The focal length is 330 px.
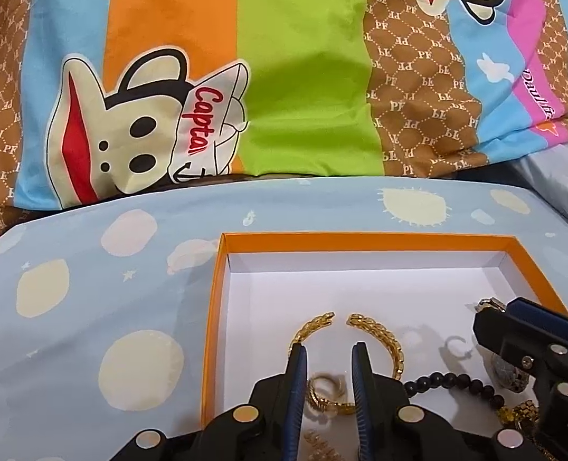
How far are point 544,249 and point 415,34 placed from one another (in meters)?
0.298

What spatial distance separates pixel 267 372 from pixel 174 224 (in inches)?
5.44

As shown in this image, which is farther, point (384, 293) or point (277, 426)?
point (384, 293)

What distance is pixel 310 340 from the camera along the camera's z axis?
16.3cm

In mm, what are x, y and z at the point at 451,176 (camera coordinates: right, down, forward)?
(197, -69, 350)

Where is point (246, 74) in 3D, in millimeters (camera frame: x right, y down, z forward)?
(-40, -154, 294)

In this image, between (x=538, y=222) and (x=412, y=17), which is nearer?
(x=538, y=222)

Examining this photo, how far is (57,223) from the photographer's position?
243mm

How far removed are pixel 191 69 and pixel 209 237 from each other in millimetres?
174

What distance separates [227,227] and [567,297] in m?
0.279

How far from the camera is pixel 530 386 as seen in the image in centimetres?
13.1

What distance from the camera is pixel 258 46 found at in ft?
0.947

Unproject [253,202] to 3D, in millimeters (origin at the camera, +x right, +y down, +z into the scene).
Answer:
(-25, -23, 265)

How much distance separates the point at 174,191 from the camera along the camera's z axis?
0.273 m

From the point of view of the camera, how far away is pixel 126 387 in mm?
137

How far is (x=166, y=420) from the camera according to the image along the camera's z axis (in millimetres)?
127

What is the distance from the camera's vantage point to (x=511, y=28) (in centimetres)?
36.1

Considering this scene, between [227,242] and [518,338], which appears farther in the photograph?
[227,242]

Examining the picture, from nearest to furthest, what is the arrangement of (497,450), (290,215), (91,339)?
(497,450) < (91,339) < (290,215)

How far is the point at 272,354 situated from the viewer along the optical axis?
0.156m

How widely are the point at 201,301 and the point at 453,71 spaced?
1.284ft

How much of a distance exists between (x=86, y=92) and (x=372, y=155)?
293mm

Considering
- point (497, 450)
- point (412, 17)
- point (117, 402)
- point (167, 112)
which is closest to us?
point (497, 450)
